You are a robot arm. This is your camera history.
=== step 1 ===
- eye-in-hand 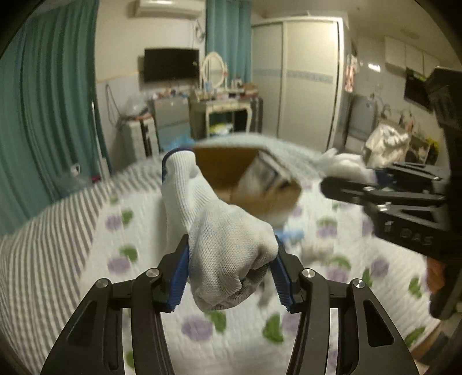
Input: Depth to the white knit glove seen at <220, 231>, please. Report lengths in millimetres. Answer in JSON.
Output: {"estimate_mm": 103}
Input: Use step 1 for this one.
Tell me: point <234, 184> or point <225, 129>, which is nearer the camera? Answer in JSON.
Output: {"estimate": "point <234, 184>"}
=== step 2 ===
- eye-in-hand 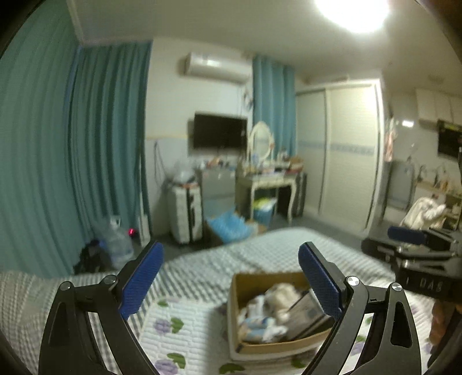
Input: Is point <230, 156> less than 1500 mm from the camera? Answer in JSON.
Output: {"estimate": false}
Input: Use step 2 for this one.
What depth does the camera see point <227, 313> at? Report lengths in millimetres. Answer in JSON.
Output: {"estimate_mm": 353}
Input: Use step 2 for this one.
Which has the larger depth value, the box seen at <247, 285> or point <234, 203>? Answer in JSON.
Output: {"estimate": "point <234, 203>"}
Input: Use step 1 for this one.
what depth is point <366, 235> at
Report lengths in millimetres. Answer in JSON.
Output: {"estimate_mm": 299}
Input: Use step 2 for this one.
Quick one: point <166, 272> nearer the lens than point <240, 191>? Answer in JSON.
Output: {"estimate": true}
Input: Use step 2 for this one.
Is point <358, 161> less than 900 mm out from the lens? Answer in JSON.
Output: {"estimate": false}
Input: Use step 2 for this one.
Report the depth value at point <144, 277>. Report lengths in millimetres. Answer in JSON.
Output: {"estimate_mm": 82}
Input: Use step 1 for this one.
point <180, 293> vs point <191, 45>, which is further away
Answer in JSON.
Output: {"estimate": "point <191, 45>"}
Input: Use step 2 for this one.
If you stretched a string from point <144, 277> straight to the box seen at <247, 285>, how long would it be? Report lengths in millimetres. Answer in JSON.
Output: {"estimate_mm": 363}
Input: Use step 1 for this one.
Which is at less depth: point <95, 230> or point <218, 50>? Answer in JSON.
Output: {"estimate": "point <95, 230>"}
